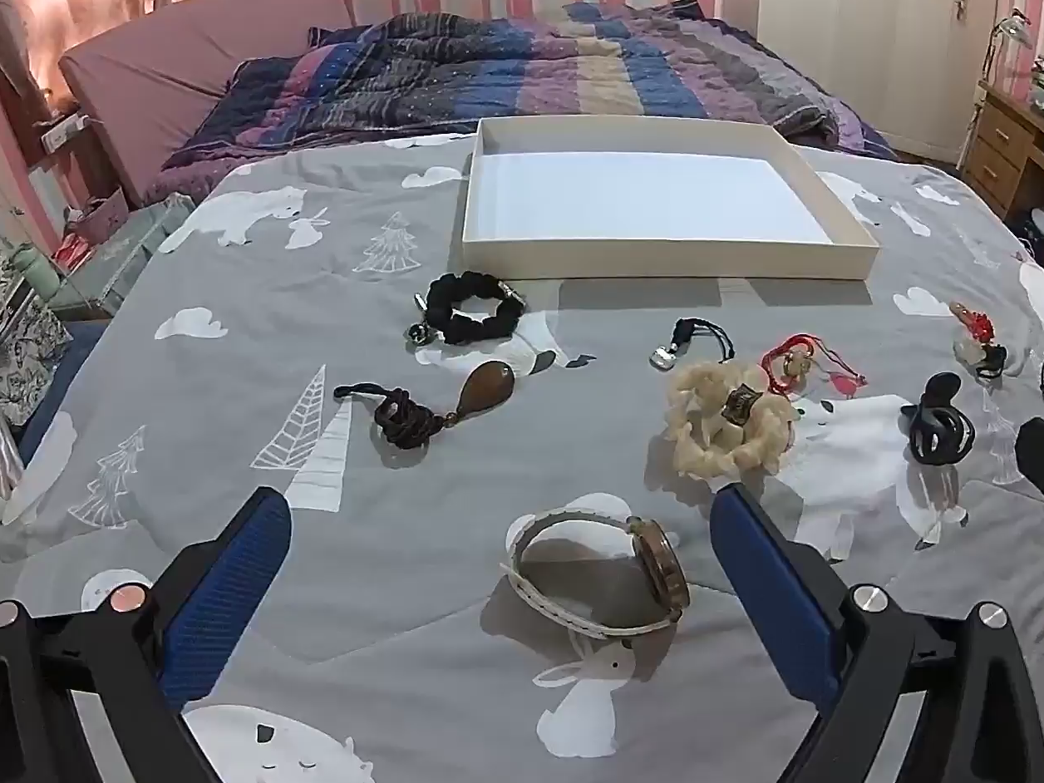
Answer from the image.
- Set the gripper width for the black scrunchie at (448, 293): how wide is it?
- 6.3 cm
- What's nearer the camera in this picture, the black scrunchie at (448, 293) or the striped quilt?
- the black scrunchie
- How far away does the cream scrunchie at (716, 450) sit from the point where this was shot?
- 25.0 cm
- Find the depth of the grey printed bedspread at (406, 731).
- 16.7 cm
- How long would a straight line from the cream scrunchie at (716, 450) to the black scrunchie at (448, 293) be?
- 19.4 cm
